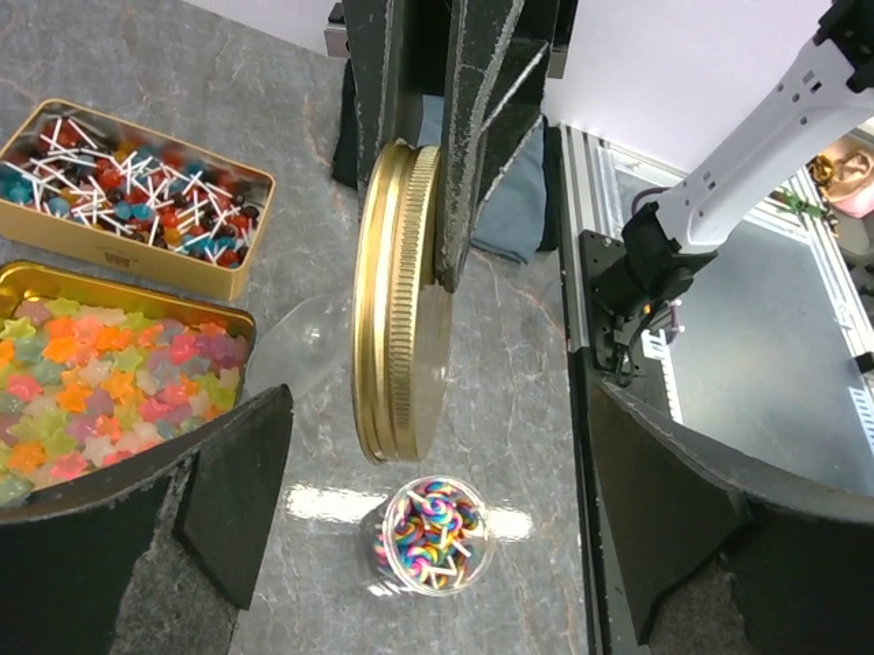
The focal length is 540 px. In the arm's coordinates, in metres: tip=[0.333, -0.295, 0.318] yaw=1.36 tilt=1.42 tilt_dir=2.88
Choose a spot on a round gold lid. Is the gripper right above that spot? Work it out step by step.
Round gold lid: pixel (402, 313)
Spot straight below the gripper: (304, 551)
Offset right in the picture ≈ -0.023 m (measured in the arm's xy plane; from this camera angle, the point appears right of the landing spot)
Offset up in the picture ≈ -0.004 m
Picture right, in the arm's axes = (cos(yaw), sin(yaw)) = (cos(1.36), sin(1.36)) = (0.209, 0.978)
Picture up, in the arm's axes = (-sin(yaw), cos(yaw)) = (-0.978, 0.209)
Move = offset right × picture right + offset up × picture up = -0.023 × (0.209, 0.978) + (-0.004) × (-0.978, 0.209) = (-0.001, -0.023) m
New position = tip + move = (0.333, -0.295) + (-0.001, -0.023) = (0.332, -0.318) m
Distance to move = √((-0.001)² + (-0.023)²) = 0.023 m
Lined up (within 0.02 m)? 0.023 ≥ 0.02, so no
